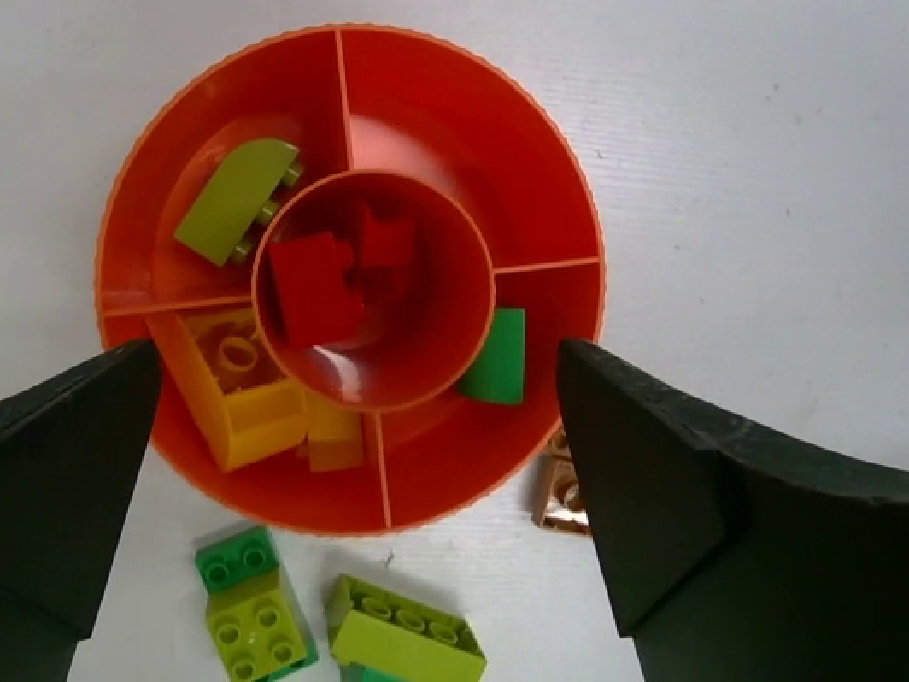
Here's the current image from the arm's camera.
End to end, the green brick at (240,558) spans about 3 cm.
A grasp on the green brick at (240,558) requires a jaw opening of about 2 cm.
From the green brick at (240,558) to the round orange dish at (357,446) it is 9 cm.
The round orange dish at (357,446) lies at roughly 23 cm from the camera.
